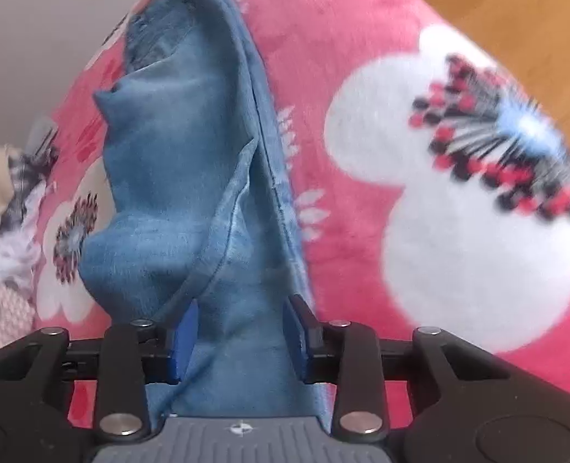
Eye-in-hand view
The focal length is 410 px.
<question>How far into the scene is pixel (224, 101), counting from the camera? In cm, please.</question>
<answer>I'd say 35.6 cm.</answer>
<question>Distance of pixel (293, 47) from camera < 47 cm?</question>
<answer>Yes</answer>
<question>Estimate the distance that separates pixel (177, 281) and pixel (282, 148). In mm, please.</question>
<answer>Close to 122 mm.</answer>
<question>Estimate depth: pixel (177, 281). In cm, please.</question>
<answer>Its depth is about 28.4 cm.</answer>
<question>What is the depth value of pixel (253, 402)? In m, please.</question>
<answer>About 0.236 m from the camera.</answer>
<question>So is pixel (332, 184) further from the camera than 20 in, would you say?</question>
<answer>No</answer>
